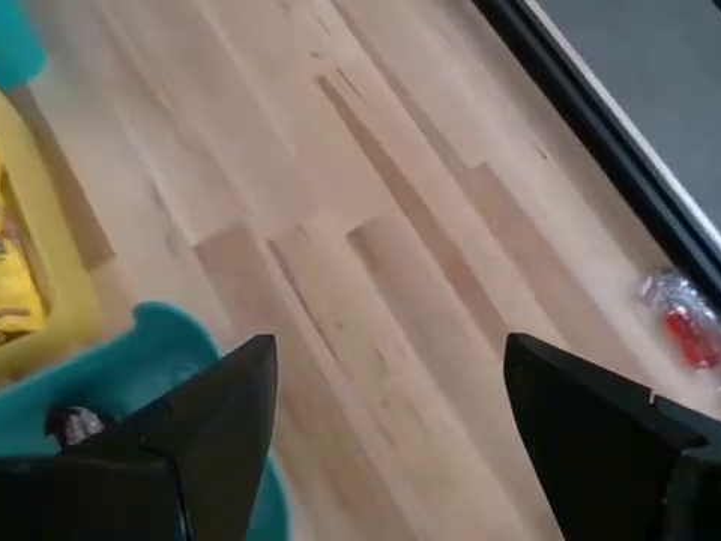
The distance between the camera and the spot at (39,126) comes out to 0.331 metres.
The red sweet at (687,326) lies at roughly 0.323 metres from the camera.
The distance between the camera and the spot at (482,108) comes out to 0.355 metres.
